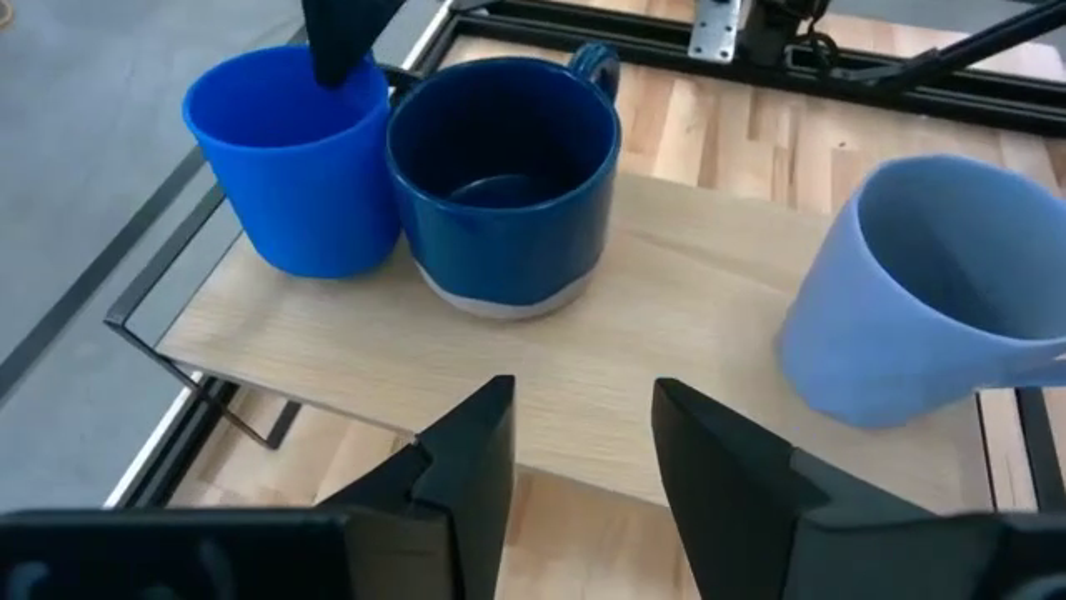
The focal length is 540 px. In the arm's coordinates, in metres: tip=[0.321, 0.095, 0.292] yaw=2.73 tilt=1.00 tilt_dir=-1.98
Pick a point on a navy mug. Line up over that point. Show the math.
Navy mug: at (498, 175)
Going straight down, the gripper lands at: (564, 557)
Offset right in the image ≈ -0.035 m
Offset up in the image ≈ 0.207 m
Image right, in the arm's axes = (cos(yaw), sin(yaw)) = (cos(2.73), sin(2.73)) = (-0.916, 0.400)
Image up, in the arm's axes = (-sin(yaw), cos(yaw)) = (-0.400, -0.916)
Move = offset right · image right + offset up · image up = -0.035 · (-0.916, 0.400) + 0.207 · (-0.400, -0.916) = (-0.051, -0.204) m
Goal = tip + move = (0.321, 0.095) + (-0.051, -0.204) = (0.270, -0.109) m
Length of the move = √((-0.051)² + (-0.204)²) = 0.210 m
Lined up before moving (within 0.02 m)? 0.210 ≥ 0.02, so no
